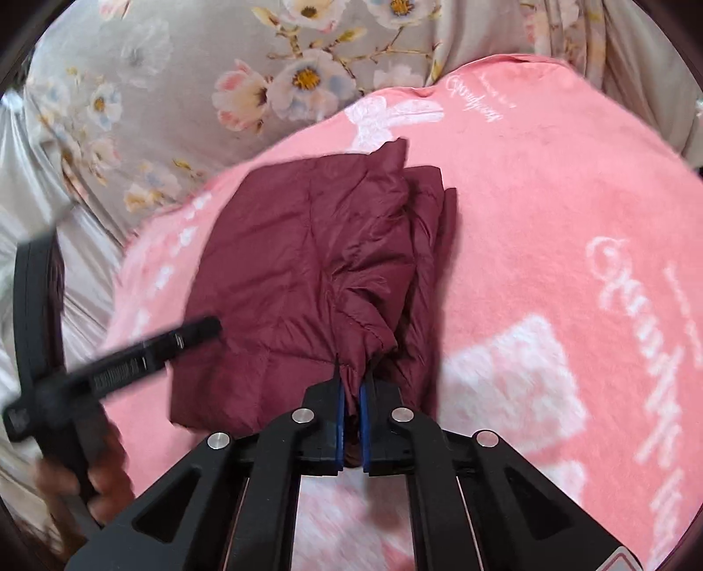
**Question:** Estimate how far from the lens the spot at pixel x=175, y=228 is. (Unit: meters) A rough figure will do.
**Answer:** Somewhere near 0.71 m.

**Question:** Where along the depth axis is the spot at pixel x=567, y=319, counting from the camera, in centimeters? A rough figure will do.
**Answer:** I'd estimate 14 cm.

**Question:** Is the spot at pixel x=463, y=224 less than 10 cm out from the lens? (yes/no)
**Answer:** no

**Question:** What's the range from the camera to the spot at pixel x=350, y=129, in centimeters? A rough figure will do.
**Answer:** Its depth is about 53 cm.

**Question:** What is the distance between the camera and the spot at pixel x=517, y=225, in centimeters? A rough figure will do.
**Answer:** It's about 20 cm away.

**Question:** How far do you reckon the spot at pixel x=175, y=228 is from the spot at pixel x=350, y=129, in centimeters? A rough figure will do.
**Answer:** About 60 cm.

